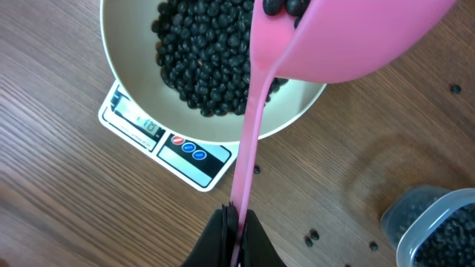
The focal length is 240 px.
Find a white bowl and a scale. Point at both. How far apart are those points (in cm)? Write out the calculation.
White bowl: at (129, 15), depth ≈ 18.6 cm
Scale: at (198, 162), depth ≈ 26.8 cm
Difference in the image plane ≈ 13.0 cm
Depth difference = 26.8 - 18.6 = 8.2 cm
Distance = √(difference in the image plane² + depth difference²) = √(13.0² + 8.2²) = 15.4 cm
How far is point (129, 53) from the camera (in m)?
0.19
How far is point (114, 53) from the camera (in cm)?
17.3
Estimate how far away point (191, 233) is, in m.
0.30
